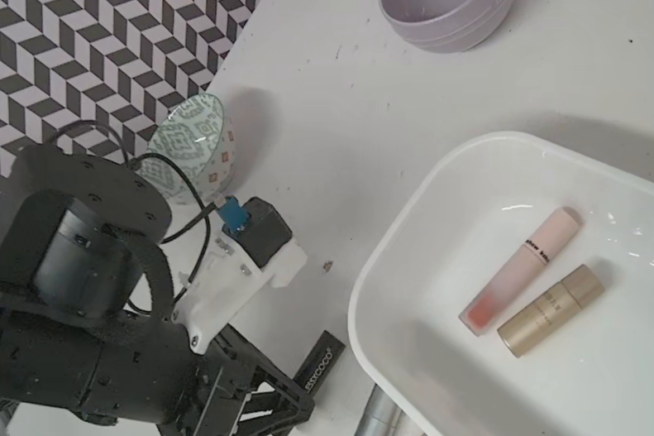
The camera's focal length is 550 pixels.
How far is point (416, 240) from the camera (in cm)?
36.9
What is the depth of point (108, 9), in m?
0.640
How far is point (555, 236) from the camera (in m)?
0.344
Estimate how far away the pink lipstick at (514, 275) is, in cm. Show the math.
True span ≈ 9.4 cm
Edge pixels: (467, 326), (576, 212)
Span in pixels = √((576 - 467)² + (326 - 212)²) = 158 px
Distance from the camera = focal length × true span / span in pixels = 550 × 9.4 / 158 = 32.7 cm
